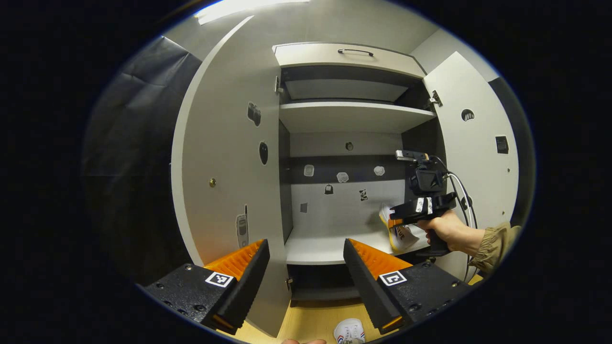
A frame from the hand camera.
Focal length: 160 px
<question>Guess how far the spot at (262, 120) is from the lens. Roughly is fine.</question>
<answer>The spot at (262, 120) is at a depth of 23 cm.</answer>
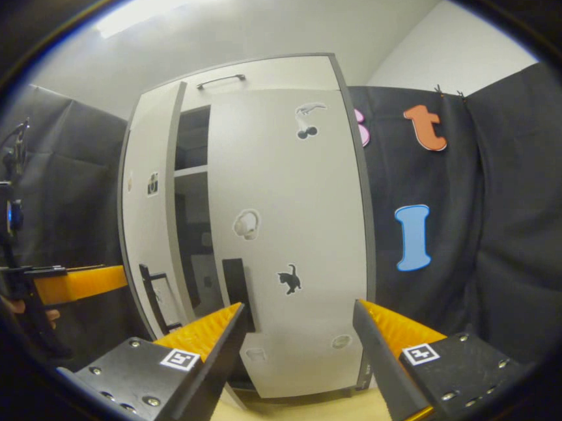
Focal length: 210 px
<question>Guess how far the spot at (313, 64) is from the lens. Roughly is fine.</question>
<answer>The spot at (313, 64) is at a depth of 38 cm.</answer>
